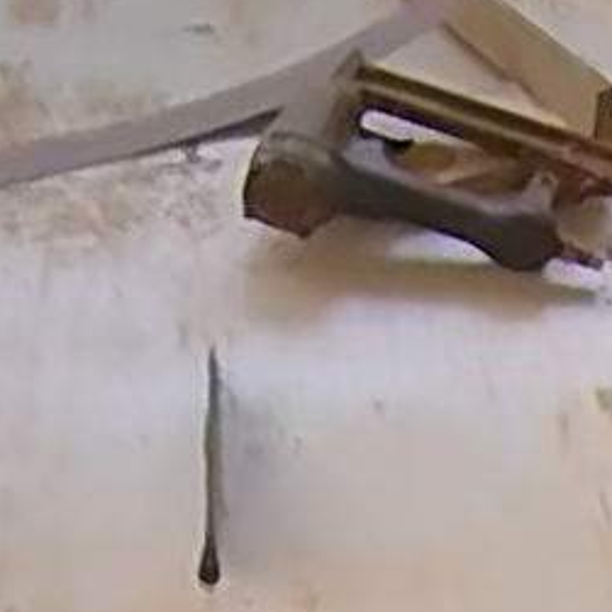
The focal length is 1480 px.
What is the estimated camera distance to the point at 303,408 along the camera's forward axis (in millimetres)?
843

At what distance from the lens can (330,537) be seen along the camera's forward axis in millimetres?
760

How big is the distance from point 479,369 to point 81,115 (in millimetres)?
361

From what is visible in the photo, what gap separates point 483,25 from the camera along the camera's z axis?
1108 millimetres

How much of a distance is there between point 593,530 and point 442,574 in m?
0.09

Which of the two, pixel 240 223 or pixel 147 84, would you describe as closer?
pixel 240 223

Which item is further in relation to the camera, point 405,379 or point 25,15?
point 25,15

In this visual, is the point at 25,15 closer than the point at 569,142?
No

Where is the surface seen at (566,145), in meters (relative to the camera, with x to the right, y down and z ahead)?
(0.176, -0.109, 0.990)

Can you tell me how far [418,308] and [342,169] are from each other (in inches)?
3.90

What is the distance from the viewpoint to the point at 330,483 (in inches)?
31.23

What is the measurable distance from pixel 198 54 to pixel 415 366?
355 millimetres

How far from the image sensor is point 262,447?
2.665 feet

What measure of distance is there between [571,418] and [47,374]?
0.30 m

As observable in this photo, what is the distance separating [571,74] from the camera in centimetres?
107.4

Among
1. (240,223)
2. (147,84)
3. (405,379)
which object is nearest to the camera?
(405,379)

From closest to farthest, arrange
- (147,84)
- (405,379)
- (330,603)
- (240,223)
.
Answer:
(330,603), (405,379), (240,223), (147,84)

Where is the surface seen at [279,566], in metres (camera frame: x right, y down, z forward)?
(-0.013, 0.131, 0.747)

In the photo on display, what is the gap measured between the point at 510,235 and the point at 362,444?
7.31 inches

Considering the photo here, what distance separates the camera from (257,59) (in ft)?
3.58

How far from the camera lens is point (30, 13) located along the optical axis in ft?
3.83

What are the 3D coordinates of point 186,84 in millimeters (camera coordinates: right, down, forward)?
(-85, -159, 1081)

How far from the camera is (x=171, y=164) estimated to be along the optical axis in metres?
1.02
